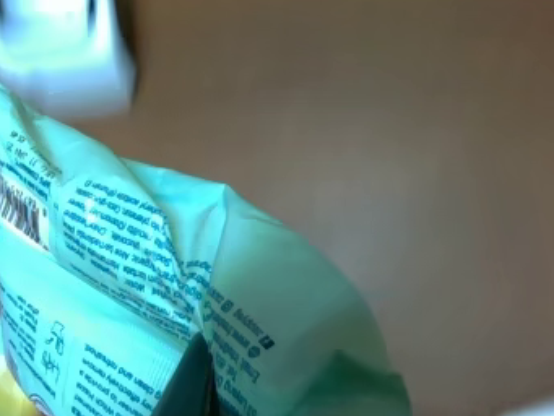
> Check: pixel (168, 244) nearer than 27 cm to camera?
yes
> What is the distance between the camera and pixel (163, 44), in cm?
I'd estimate 40.9 cm.
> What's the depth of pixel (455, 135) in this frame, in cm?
It's roughly 37.6 cm from the lens.
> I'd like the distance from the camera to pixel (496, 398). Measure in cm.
Close to 33.9 cm.
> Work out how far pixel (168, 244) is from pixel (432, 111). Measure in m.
It comes to 0.312 m.
